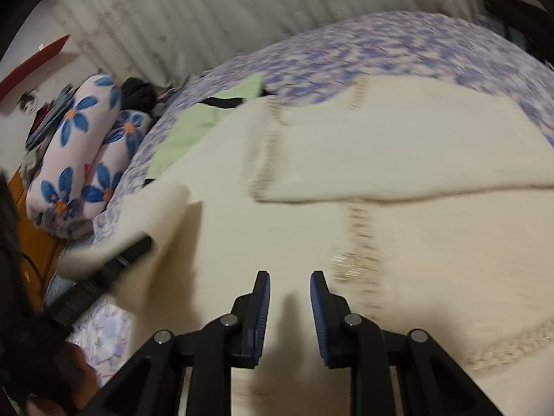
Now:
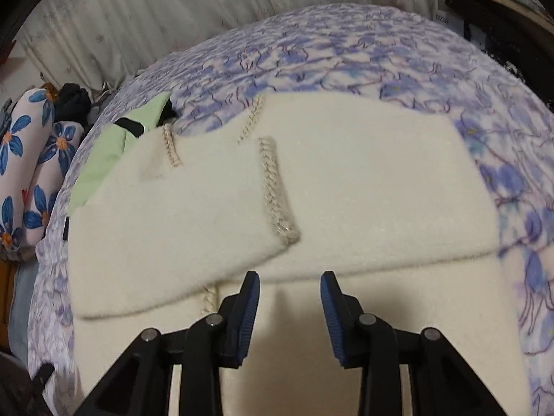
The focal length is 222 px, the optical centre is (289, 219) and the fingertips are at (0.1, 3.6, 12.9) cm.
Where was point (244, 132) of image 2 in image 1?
[354, 102]
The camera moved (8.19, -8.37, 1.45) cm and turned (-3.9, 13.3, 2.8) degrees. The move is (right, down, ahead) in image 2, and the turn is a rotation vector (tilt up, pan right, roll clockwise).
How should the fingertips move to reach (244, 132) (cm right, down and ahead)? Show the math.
In image 1: (354, 102)
Lens distortion: too large to triangulate
Estimated depth ≈ 27.7 cm
Right of the camera ≈ -6.1 cm
Down from the camera ≈ -11.7 cm
From the fingertips = (right, down, depth) - fingertips = (-6.1, -11.7, 27.7) - (0.1, 3.6, 12.9) = (-6.2, -15.3, 14.8) cm
Between the fingers? no
